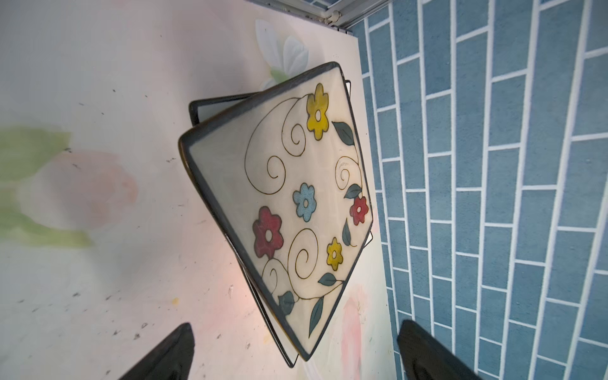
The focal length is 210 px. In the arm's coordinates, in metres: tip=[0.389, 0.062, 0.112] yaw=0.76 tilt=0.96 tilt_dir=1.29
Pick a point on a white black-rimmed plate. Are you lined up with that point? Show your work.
White black-rimmed plate: at (211, 108)
Spot straight below the gripper: (185, 278)
Offset right in the picture: about 0.000 m
Offset up in the picture: about 0.106 m
Picture right, in the arm's axes = (cos(yaw), sin(yaw)) = (cos(0.76), sin(0.76)) = (0.725, 0.689)
Picture up, in the arm's axes = (-sin(yaw), cos(yaw)) = (-0.689, 0.725)
Move = offset right * picture right + offset up * picture up = 0.000 * (0.725, 0.689) + 0.106 * (-0.689, 0.725) = (-0.073, 0.077) m
Goal = tip + move = (0.389, 0.062) + (-0.073, 0.077) = (0.316, 0.139) m
Length of the move = sqrt((-0.073)^2 + 0.077^2) = 0.106 m
Lined up (within 0.02 m)? 0.106 >= 0.02, so no
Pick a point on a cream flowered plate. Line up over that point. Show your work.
Cream flowered plate: at (296, 184)
Spot straight below the gripper: (185, 278)
Offset right in the picture: about 0.075 m
Offset up in the picture: about 0.066 m
Picture right, in the arm's axes = (cos(yaw), sin(yaw)) = (cos(0.76), sin(0.76)) = (0.725, 0.689)
Picture up, in the arm's axes = (-sin(yaw), cos(yaw)) = (-0.689, 0.725)
Move = offset right * picture right + offset up * picture up = 0.075 * (0.725, 0.689) + 0.066 * (-0.689, 0.725) = (0.009, 0.100) m
Goal = tip + move = (0.389, 0.062) + (0.009, 0.100) = (0.398, 0.162) m
Length of the move = sqrt(0.009^2 + 0.100^2) = 0.100 m
Already lined up (within 0.02 m)? 0.100 >= 0.02, so no
